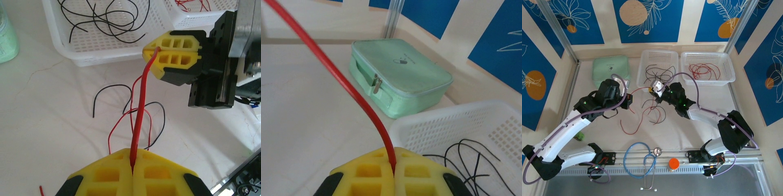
**Checking: how far is the spot at (63,119) from my camera right now?**
Close to 33.2 cm.

**Which is the closer of the two, the spot at (135,155) or the spot at (208,187)?**
The spot at (135,155) is the nearer one.

**How far into the scene is the spot at (228,52), counting from the camera?**
The depth is 16.1 cm.

**Estimate how far from the lens the spot at (33,12) is.**
It's roughly 38.9 cm from the lens.

**The spot at (156,150) — depth?**
About 37.2 cm from the camera.

**So how far away from us is the spot at (201,150) in this picture?**
About 40.8 cm.

